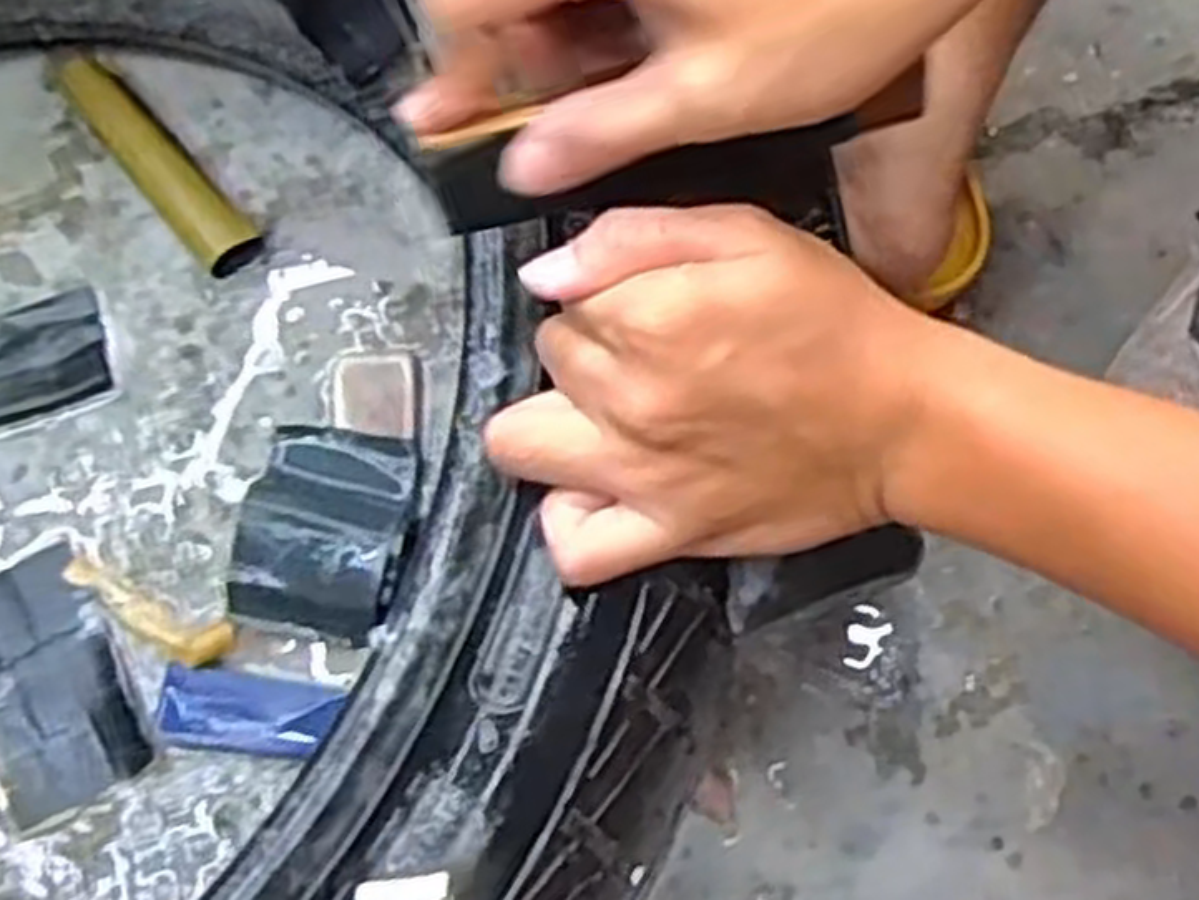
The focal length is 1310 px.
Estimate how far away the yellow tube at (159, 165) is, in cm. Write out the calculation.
Opposite edges: (57, 60), (247, 265)
Real span ≈ 14.3 cm
Span in the image = sqrt((247 - 57)^2 + (265 - 60)^2) = 280 px
Depth = focal length * real span / span in the image = 1310 * 14.3 / 280 = 66.9 cm
